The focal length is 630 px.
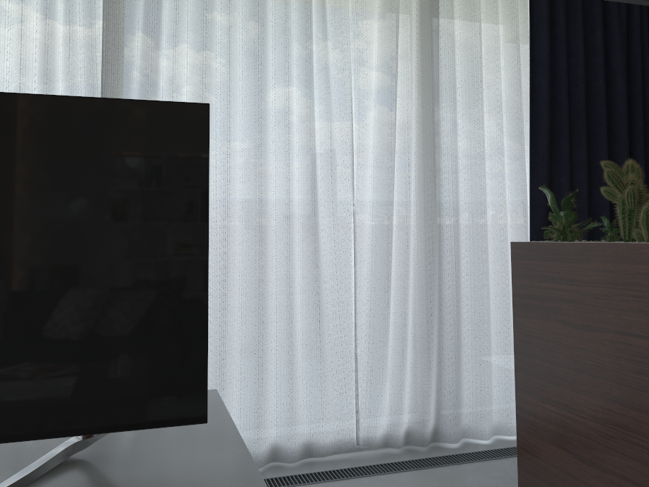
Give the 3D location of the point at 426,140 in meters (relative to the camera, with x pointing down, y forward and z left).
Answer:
(-0.50, 2.99, -0.49)

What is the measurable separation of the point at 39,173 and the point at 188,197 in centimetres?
31

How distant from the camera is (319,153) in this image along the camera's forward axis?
113 inches

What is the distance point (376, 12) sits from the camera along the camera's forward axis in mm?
2959

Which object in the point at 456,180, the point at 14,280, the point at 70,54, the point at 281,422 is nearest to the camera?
the point at 14,280

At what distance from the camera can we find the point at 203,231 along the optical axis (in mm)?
1393

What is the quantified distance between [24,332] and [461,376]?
7.34 feet

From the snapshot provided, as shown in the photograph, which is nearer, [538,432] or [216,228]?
[538,432]

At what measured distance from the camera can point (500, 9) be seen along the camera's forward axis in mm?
3145

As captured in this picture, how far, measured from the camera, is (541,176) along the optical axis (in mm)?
3105

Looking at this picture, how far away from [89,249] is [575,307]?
1.44 metres

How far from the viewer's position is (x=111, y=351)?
4.41ft

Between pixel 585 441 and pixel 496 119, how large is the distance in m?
1.69

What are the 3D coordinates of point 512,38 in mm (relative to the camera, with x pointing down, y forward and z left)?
(-1047, 3103, -964)

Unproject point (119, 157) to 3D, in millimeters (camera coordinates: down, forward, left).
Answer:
(-185, 1341, 439)

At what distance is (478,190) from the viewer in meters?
3.04

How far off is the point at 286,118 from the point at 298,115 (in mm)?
78

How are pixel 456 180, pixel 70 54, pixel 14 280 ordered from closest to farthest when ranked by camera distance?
pixel 14 280 < pixel 70 54 < pixel 456 180

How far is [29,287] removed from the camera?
4.25 feet

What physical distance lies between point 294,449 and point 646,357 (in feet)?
5.25

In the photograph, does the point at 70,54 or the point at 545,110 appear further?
the point at 545,110

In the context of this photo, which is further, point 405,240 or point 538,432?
point 405,240

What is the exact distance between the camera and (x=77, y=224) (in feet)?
4.33
